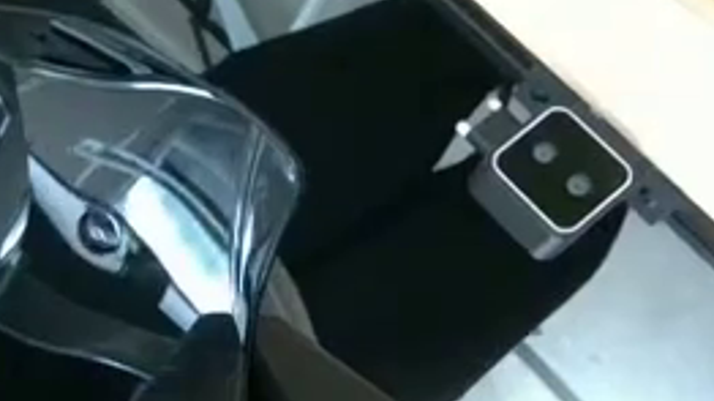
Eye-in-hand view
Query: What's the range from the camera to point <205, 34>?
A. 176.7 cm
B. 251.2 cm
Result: B
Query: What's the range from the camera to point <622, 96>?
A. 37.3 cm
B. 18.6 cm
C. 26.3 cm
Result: A
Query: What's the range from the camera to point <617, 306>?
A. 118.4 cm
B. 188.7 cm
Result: B
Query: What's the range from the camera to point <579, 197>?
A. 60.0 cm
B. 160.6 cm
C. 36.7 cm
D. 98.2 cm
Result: C
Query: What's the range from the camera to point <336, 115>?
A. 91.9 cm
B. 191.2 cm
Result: A
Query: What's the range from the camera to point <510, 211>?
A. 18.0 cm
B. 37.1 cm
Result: B
